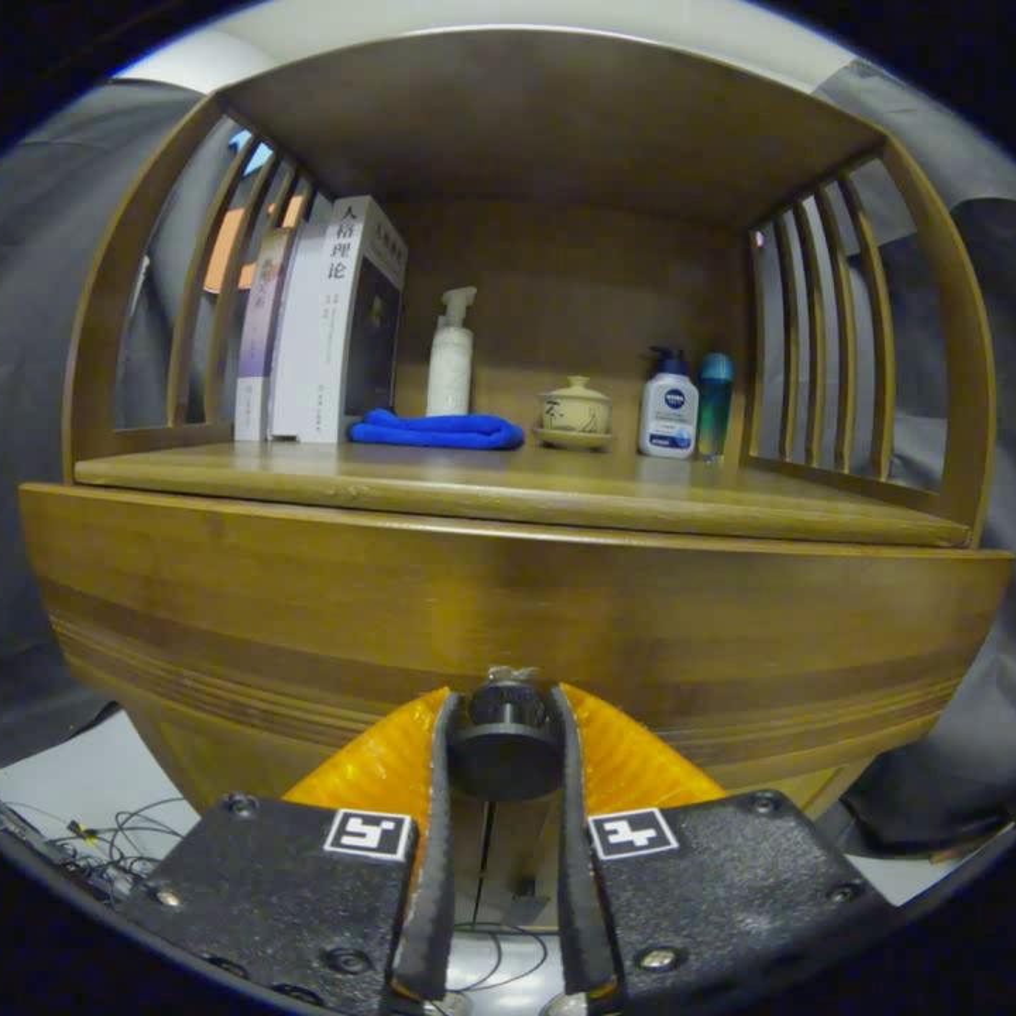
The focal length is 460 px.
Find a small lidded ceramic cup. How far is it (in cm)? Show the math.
Pixel: (575, 409)
Edges: (541, 411), (611, 416)
Size in pixels = sqrt((611 - 541)^2 + (416 - 411)^2) = 70 px
Physical size ≈ 7.8 cm
Depth = focal length * physical size / size in pixels = 460 * 7.8 / 70 = 51.3 cm
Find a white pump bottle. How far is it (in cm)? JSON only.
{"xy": [450, 353], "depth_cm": 47.1}
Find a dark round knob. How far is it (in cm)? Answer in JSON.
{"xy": [504, 741], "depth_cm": 10.6}
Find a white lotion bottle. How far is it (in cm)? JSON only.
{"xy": [669, 407], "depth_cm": 48.8}
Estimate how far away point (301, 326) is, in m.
0.333
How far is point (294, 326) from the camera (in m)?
0.333
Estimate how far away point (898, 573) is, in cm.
13.5
